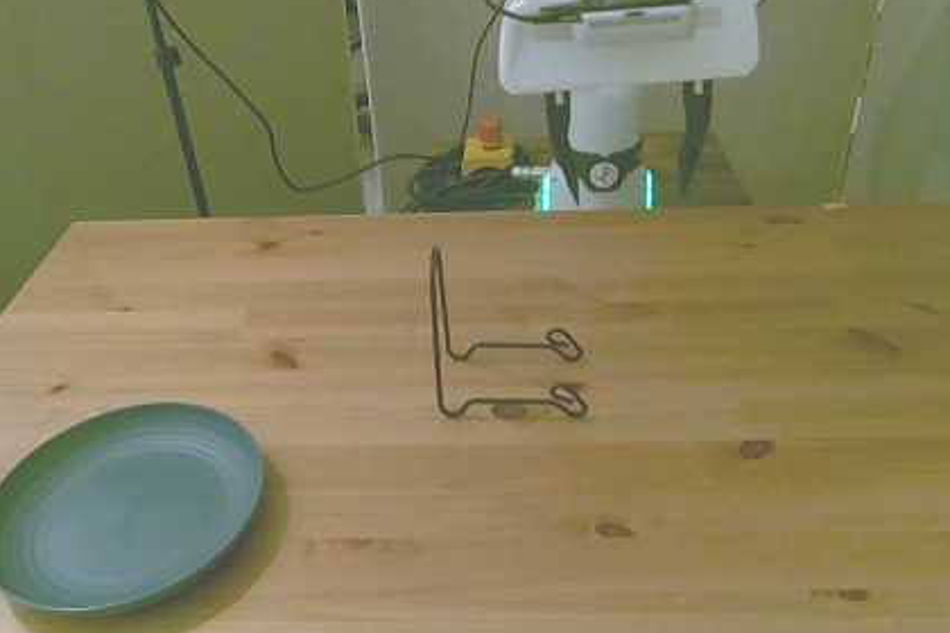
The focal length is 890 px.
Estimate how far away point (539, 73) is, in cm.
69.3
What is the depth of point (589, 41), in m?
0.681
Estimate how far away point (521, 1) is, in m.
0.664
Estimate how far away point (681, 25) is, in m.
0.674
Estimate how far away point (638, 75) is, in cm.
69.0
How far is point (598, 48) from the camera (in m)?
0.682
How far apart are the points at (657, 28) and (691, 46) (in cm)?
3.0
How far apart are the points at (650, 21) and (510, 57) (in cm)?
10.9
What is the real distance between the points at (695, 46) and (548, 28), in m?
0.113
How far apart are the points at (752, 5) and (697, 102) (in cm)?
8.2
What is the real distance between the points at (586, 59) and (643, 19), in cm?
5.1
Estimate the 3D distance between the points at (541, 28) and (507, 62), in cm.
3.6
